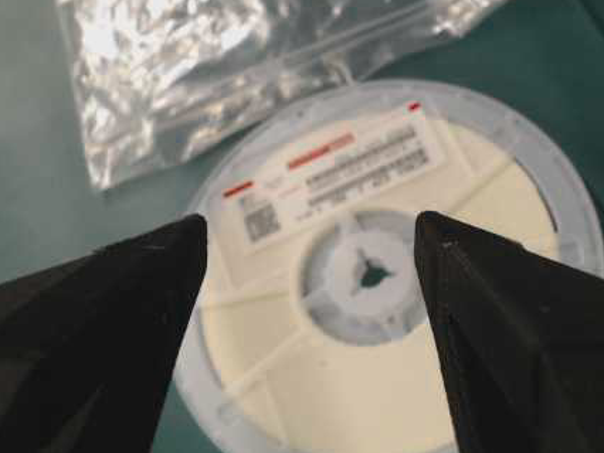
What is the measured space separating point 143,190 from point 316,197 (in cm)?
8.4

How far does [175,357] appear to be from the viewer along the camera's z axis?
0.141m

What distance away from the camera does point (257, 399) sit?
0.354 m

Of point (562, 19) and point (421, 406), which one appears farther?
point (562, 19)

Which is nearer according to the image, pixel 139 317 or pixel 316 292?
pixel 139 317

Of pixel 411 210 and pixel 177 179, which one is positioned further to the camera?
pixel 177 179

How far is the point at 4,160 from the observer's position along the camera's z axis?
447 mm

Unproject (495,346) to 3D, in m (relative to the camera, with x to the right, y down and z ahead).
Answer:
(0.022, 0.013, 0.103)

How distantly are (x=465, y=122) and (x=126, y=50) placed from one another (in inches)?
6.88

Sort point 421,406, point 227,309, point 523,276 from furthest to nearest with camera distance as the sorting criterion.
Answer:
point 227,309, point 421,406, point 523,276

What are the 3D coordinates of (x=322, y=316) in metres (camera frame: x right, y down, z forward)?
(0.008, 0.035, 0.360)

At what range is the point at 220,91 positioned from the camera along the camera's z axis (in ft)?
1.386

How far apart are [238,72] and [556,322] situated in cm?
34.3

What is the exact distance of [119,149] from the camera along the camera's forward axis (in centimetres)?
42.8

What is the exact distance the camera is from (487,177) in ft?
1.188

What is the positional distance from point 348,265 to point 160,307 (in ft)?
0.772

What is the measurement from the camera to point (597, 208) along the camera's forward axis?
0.348 m

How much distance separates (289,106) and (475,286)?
0.303 meters

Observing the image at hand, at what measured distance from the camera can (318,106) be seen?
402mm

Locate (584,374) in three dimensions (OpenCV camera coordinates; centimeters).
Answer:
(2.5, 1.3, 8.1)

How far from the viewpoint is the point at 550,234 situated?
0.345 metres

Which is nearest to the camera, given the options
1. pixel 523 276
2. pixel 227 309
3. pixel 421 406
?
pixel 523 276
